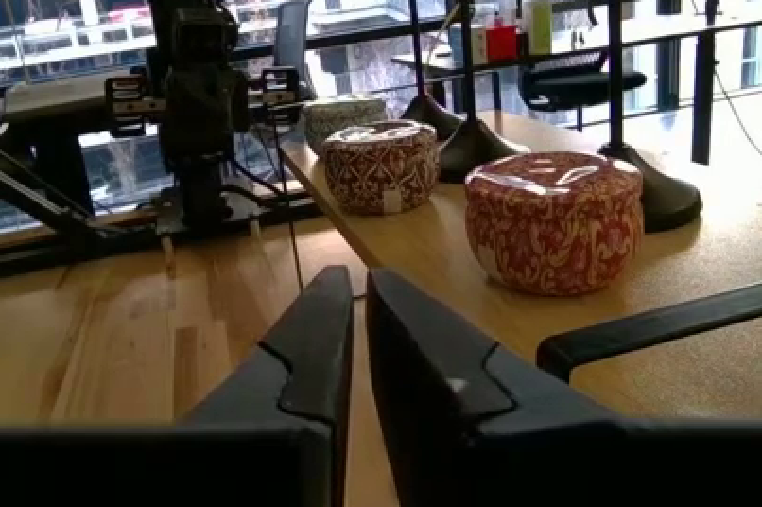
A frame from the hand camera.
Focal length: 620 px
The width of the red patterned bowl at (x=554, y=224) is 6 cm.
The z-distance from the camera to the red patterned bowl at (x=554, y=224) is 21 cm.
